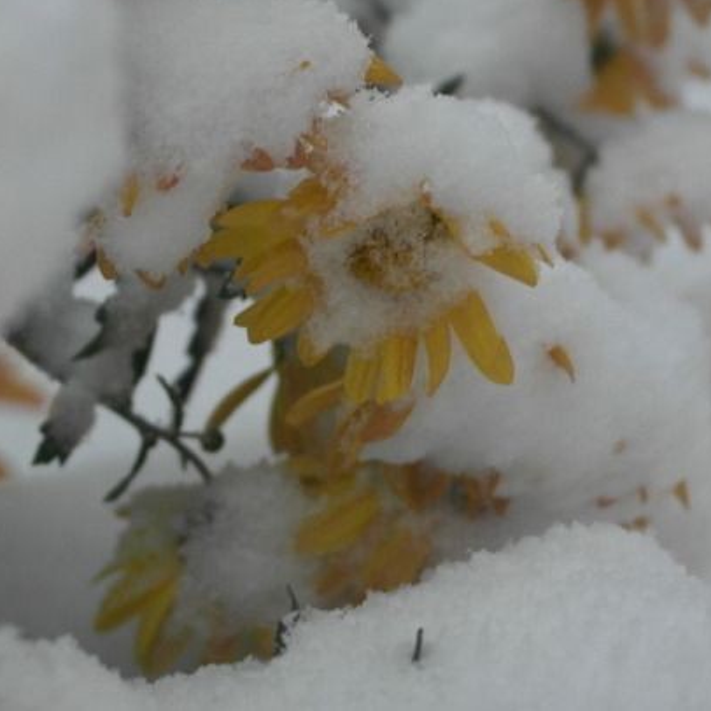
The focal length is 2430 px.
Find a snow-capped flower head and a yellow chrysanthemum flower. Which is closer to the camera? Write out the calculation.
Snow-capped flower head: pixel (274, 554), depth ≈ 39.6 cm
Yellow chrysanthemum flower: pixel (366, 281), depth ≈ 35.7 cm
Comparison: 35.7 < 39.6
Answer: yellow chrysanthemum flower
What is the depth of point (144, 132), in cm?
34.6
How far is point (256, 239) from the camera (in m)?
0.35
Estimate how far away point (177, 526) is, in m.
0.41
